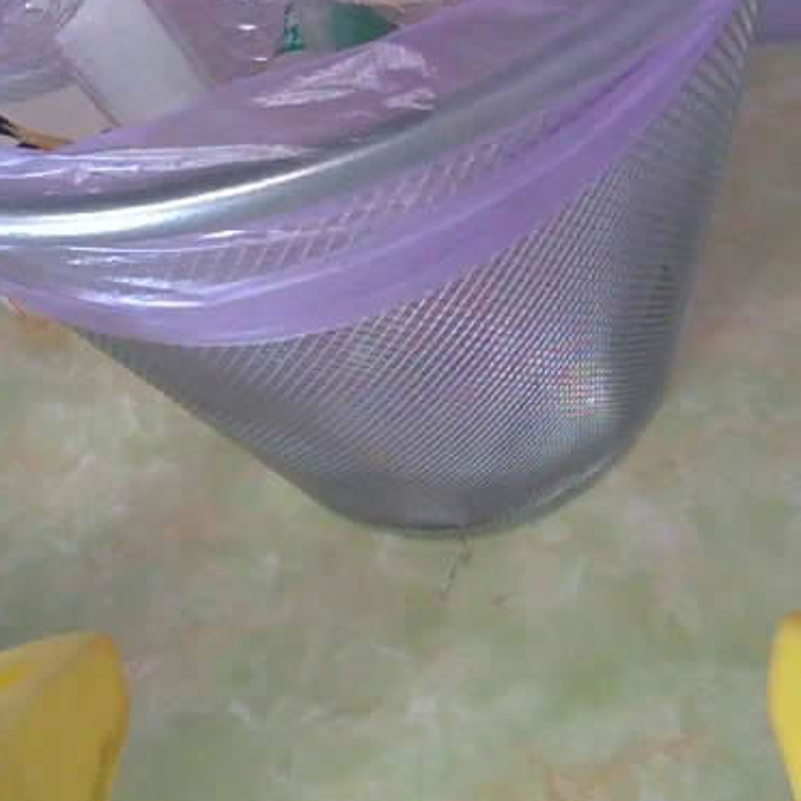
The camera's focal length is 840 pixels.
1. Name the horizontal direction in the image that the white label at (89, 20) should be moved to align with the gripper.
right
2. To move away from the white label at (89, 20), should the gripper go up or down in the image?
down
